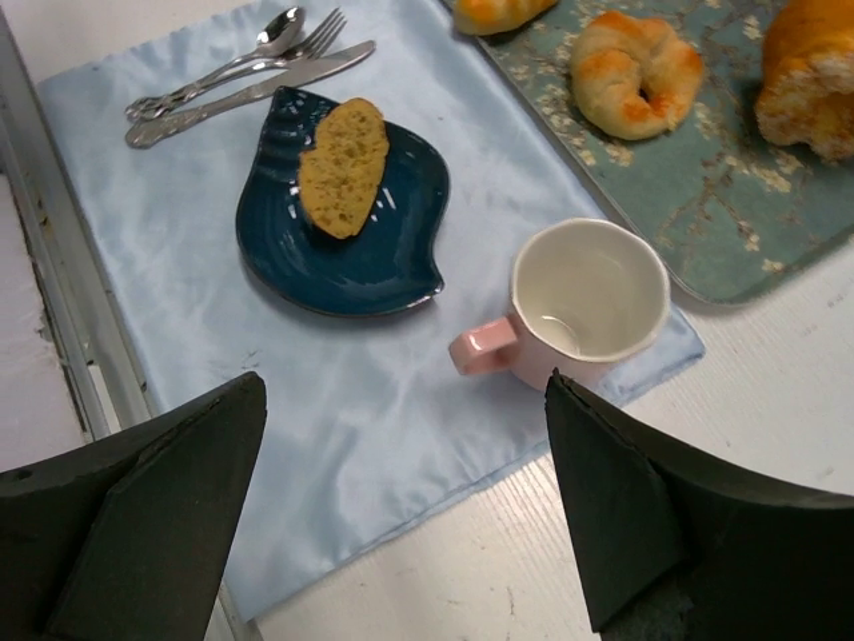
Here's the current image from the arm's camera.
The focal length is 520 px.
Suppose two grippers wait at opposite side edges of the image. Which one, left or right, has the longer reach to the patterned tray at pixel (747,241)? Left
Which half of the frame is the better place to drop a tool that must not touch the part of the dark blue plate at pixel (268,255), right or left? Right
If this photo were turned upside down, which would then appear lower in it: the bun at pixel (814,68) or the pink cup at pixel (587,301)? The bun
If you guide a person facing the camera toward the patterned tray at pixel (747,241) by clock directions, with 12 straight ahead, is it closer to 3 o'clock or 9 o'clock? 9 o'clock
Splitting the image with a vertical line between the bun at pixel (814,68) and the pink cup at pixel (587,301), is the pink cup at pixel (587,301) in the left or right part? Left
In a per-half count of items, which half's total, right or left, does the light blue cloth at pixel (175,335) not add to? Right
